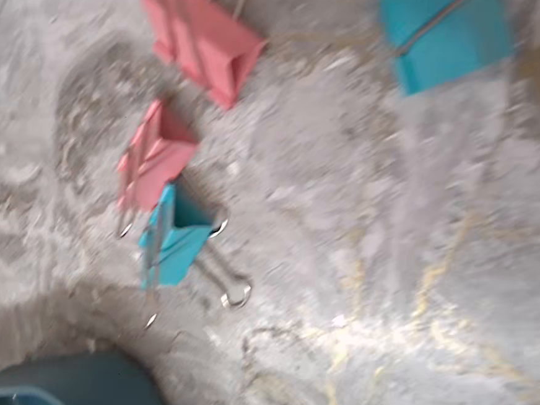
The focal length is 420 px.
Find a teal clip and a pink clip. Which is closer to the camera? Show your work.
Teal clip: pixel (189, 223), depth ≈ 22.6 cm
Pink clip: pixel (164, 146), depth ≈ 20.2 cm
Compare the depths: 20.2 < 22.6
Closer to the camera: pink clip
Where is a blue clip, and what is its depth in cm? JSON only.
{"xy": [441, 7], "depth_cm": 13.4}
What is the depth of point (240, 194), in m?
0.212
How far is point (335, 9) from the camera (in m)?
0.162
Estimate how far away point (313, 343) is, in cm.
21.4
